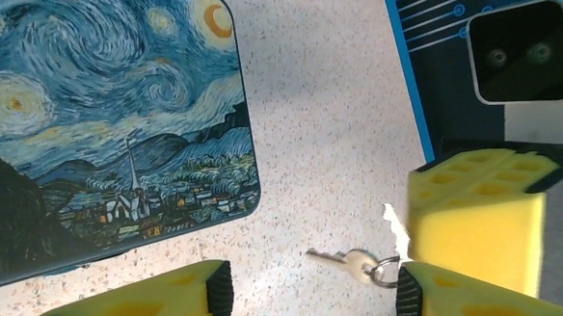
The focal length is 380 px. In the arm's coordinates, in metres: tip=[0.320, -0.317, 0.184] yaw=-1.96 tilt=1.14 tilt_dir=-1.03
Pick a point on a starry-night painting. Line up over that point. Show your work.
Starry-night painting: at (105, 94)
Going straight down, the gripper lands at: (55, 273)
Gap right in the picture: about -0.023 m (measured in the arm's xy plane; from this camera angle, the point appears right of the landing spot)
Gap up in the picture: about 0.071 m
Picture right, in the arm's axes = (cos(yaw), sin(yaw)) = (cos(-1.96), sin(-1.96)) = (-0.379, -0.925)
Picture up, in the arm's axes = (-sin(yaw), cos(yaw)) = (0.925, -0.379)
Move = gap right * picture right + gap up * picture up = -0.023 * (-0.379, -0.925) + 0.071 * (0.925, -0.379) = (0.074, -0.006) m
Goal = tip + move = (0.320, -0.317) + (0.074, -0.006) = (0.394, -0.323) m
Length of the move = sqrt(0.074^2 + (-0.006)^2) = 0.074 m
Lined up to begin with (within 0.02 m)? 0.074 >= 0.02, so no
